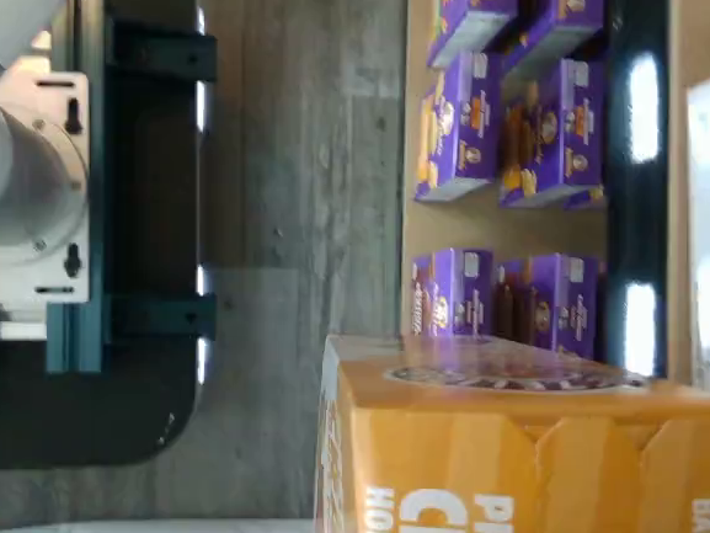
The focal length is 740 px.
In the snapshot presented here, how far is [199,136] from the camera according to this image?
0.725 m

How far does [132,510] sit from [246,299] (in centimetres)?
31.8

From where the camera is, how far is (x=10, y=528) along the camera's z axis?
0.973 meters

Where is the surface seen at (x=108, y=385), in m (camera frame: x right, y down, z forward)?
(-0.224, 0.108, 0.677)

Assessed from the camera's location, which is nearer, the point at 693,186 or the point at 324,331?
the point at 693,186

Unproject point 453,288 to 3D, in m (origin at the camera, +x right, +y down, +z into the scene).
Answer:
(0.106, 0.024, 0.798)

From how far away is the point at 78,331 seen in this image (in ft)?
2.068

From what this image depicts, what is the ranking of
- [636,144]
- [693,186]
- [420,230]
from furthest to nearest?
1. [420,230]
2. [636,144]
3. [693,186]

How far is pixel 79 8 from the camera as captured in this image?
643 mm

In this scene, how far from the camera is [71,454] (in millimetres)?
669

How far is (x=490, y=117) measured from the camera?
0.810 meters

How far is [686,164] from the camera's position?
1.138ft

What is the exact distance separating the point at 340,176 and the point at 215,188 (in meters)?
0.176

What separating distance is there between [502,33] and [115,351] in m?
0.581

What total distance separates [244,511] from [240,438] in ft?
0.322

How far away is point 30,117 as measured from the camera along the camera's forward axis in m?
0.610

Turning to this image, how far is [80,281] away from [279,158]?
0.479 m

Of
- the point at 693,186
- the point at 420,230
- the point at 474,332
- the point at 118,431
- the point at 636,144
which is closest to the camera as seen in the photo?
the point at 693,186

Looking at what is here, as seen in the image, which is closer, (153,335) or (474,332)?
(153,335)

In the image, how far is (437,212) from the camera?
100.4cm

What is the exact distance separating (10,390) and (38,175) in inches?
8.57

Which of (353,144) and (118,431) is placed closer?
(118,431)

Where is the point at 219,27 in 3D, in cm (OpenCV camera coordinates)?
(-19.0, -33.4, 105.1)
